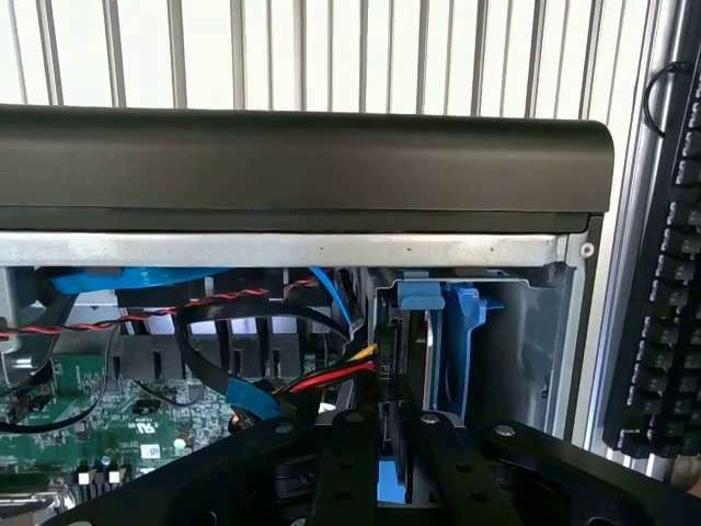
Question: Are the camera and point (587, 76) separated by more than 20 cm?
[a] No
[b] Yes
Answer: b

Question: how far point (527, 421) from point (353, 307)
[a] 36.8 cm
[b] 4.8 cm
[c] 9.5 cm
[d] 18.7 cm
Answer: c

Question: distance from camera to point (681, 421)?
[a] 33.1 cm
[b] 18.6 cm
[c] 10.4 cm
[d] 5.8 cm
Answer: a

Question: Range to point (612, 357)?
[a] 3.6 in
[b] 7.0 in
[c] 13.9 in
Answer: c

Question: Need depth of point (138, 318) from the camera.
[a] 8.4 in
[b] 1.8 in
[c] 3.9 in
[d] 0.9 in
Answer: a

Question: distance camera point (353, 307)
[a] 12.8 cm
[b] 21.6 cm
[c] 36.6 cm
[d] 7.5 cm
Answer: b

